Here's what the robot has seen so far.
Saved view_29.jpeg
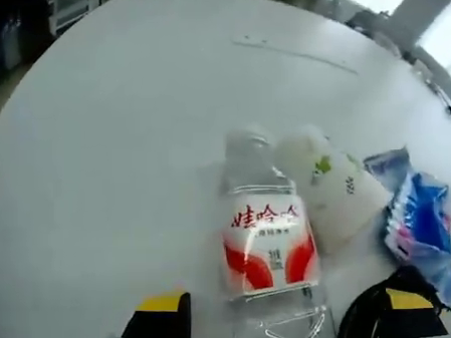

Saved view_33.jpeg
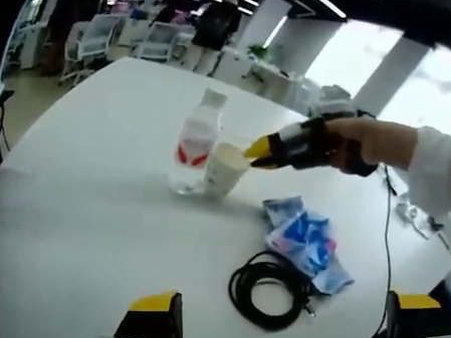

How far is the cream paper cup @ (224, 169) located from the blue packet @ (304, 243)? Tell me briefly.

Roughly 16.9 centimeters.

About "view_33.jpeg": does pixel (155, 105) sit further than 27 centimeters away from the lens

Yes.

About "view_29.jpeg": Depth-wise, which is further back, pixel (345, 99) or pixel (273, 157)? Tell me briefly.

Pixel (345, 99) is the more distant one.

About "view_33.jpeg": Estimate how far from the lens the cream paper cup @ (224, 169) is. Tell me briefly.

Looks like 33.2 centimeters.

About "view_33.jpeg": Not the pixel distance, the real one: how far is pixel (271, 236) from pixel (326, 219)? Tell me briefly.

They're about 12.7 centimeters apart.

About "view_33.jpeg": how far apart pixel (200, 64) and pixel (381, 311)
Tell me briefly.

They're about 301.0 centimeters apart.

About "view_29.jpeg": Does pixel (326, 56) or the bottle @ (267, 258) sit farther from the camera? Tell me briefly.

Pixel (326, 56) is further.

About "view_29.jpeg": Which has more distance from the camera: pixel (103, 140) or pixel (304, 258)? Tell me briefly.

My answer is pixel (103, 140).

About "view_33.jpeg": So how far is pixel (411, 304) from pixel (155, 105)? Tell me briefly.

approx 65.2 centimeters

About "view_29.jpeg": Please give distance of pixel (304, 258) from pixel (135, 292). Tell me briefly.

Roughly 11.3 centimeters in a straight line.

